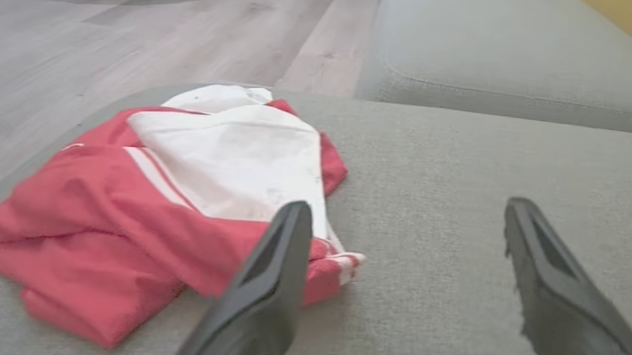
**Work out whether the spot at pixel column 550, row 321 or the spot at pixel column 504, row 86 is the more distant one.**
the spot at pixel column 504, row 86

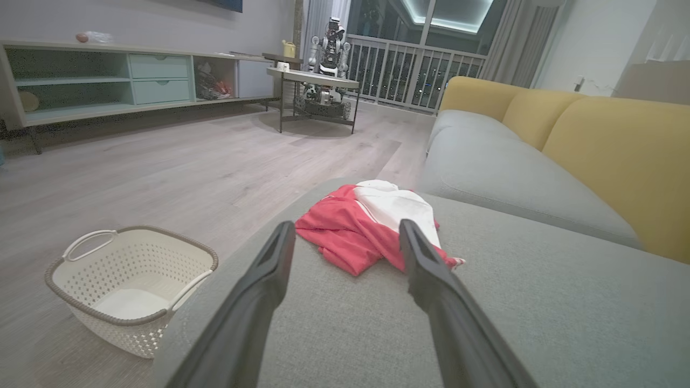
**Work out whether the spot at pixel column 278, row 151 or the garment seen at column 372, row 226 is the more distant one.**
the spot at pixel column 278, row 151

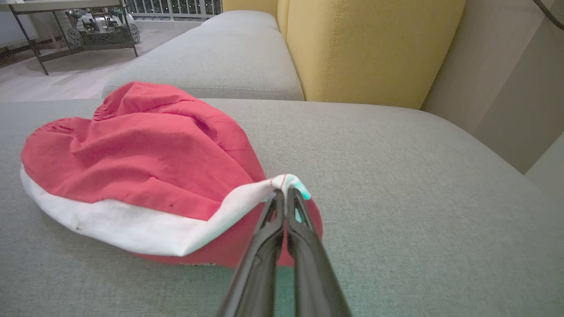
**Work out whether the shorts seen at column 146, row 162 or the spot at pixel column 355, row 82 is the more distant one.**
the spot at pixel column 355, row 82

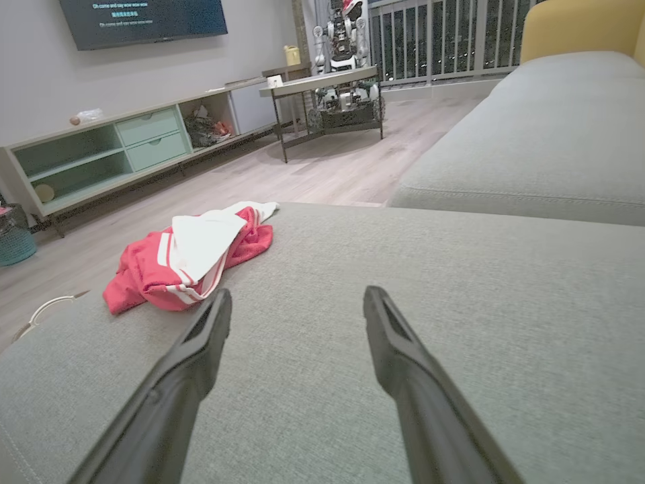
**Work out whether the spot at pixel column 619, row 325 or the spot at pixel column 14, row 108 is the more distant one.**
the spot at pixel column 14, row 108

